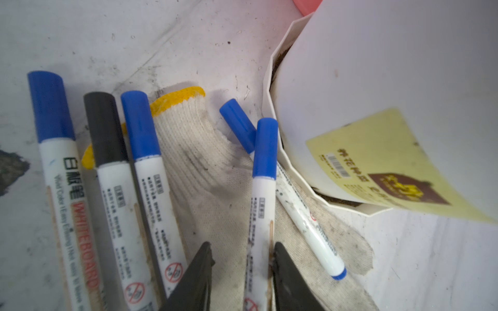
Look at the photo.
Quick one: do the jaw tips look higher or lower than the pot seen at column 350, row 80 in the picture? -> The jaw tips are lower in the picture.
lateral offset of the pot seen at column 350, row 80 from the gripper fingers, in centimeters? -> It comes to 4.1 centimeters right.
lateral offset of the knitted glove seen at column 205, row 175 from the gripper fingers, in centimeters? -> It comes to 2.4 centimeters left.
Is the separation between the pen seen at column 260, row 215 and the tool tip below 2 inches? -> Yes.
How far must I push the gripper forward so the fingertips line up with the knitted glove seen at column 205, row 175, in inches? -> 1.3 inches along the approach axis.
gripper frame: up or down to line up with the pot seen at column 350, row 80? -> It's up.
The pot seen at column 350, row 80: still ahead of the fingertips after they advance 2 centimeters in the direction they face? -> No.
